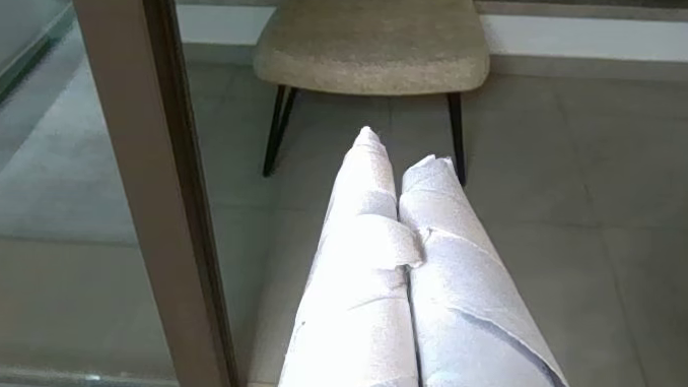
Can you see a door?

yes

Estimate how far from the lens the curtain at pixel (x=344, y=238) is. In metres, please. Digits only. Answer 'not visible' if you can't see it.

not visible

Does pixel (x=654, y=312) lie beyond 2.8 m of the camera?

no

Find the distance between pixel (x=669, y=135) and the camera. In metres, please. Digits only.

2.14

